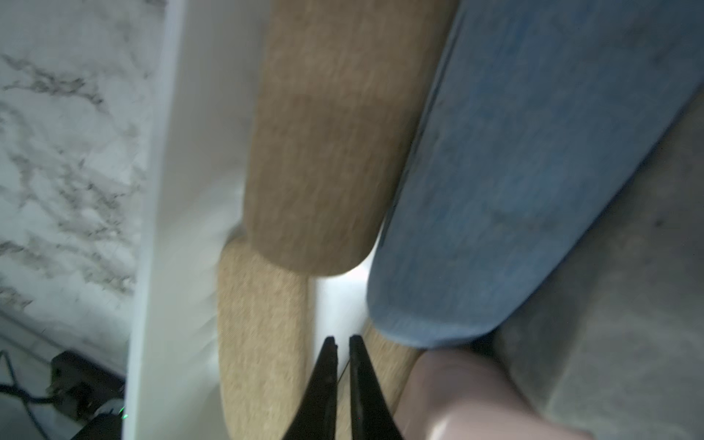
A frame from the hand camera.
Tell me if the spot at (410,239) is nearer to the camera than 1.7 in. nope
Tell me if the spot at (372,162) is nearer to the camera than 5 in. yep
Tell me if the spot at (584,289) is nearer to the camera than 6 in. yep
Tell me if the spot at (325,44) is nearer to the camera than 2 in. nope
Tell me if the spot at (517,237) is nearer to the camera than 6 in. yep
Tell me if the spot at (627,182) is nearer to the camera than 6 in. yep
